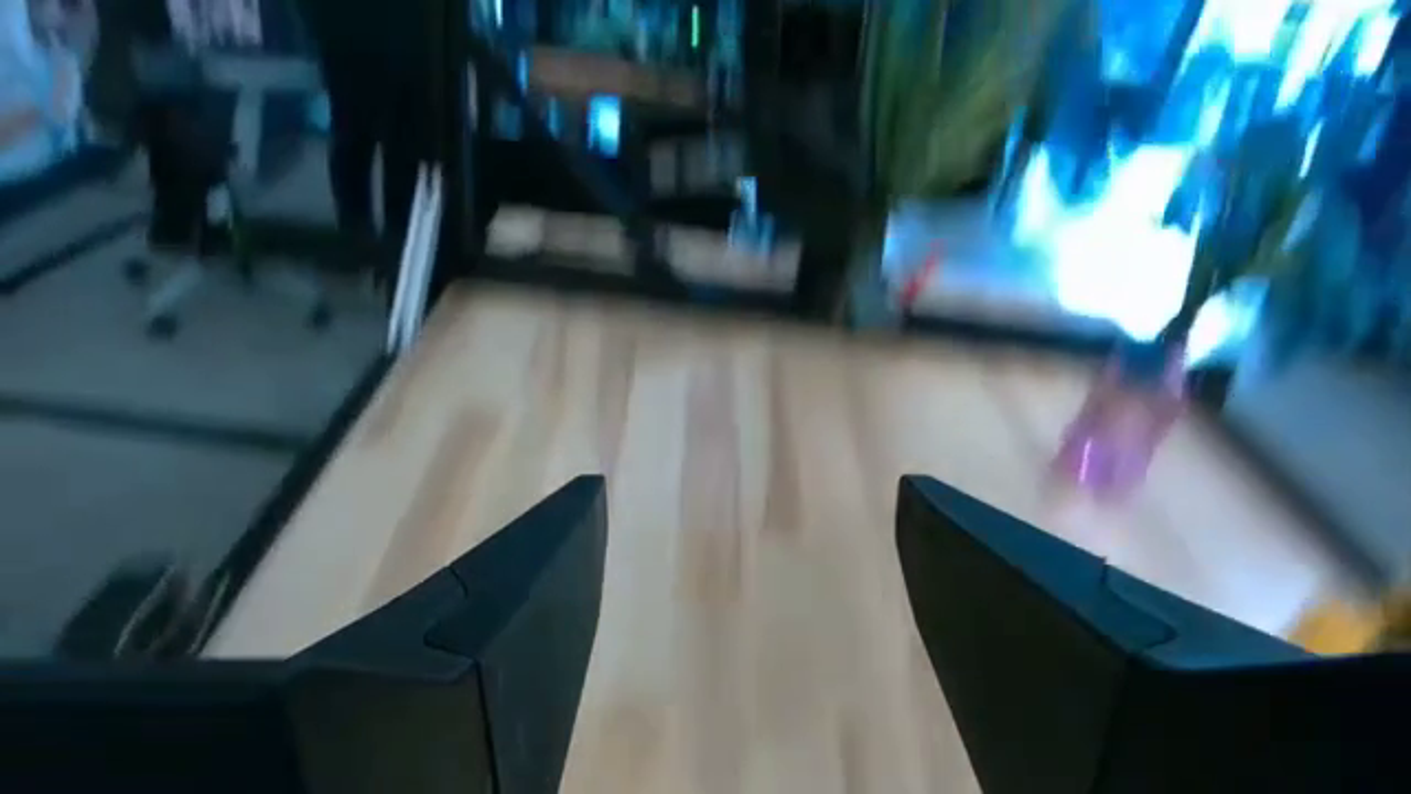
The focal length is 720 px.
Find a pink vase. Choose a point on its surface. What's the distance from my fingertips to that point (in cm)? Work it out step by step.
Where the fingertips would meet: pixel (770, 511), depth ~ 10.9 cm
Pink vase: pixel (1134, 404), depth ~ 53.6 cm
Ahead = object depth - fingertip depth = 53.6 - 10.9 = 42.7 cm
Right of the fingertips ~ 31.6 cm
Down from the fingertips ~ -0.7 cm
Distance = sqrt(ahead**2 + right**2 + down**2) = sqrt(42.7**2 + 31.6**2 + (-0.7)**2) = 53.1 cm
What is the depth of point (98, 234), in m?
2.366
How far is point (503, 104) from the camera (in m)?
0.608
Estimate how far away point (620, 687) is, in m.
0.365
